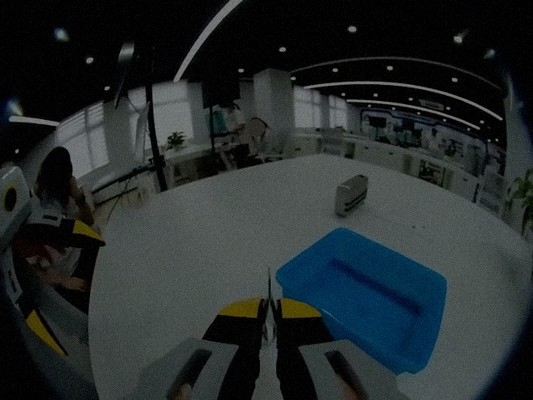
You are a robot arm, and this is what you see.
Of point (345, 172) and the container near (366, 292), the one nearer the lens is the container near (366, 292).
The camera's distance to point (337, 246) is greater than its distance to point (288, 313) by 0.139 metres.
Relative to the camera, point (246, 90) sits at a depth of 4.045 metres.
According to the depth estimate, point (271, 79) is 3.191 metres from the camera.
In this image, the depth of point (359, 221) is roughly 0.329 metres.
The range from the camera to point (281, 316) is 0.077 metres.
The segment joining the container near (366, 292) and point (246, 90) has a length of 5.294 metres.
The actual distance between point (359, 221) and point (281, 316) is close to 0.311 metres.
